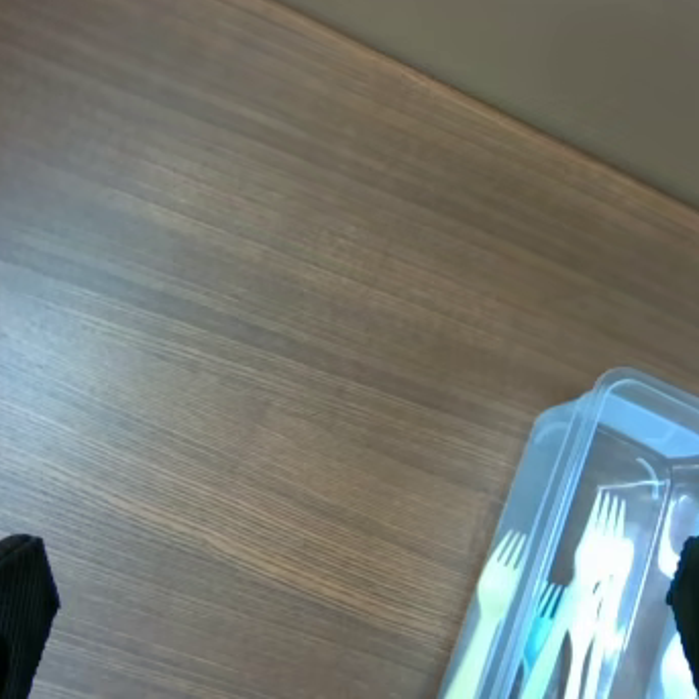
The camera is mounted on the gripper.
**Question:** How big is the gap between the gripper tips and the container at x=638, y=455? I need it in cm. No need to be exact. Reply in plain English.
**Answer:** The gap between the jaw tips and the container at x=638, y=455 is about 43 centimeters.

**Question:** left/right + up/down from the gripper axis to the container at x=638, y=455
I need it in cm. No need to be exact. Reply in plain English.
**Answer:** The alignment correction needed for the container at x=638, y=455 in the gripper's frame is 19 centimeters to the right and 21 centimeters down.

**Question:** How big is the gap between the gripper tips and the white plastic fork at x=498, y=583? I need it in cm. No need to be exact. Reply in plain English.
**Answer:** The gap between the jaw tips and the white plastic fork at x=498, y=583 is about 37 centimeters.

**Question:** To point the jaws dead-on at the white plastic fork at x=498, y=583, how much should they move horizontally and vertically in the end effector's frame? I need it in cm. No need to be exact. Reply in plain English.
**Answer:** The alignment correction needed for the white plastic fork at x=498, y=583 in the gripper's own frame is 8 centimeters to the right and 26 centimeters down.

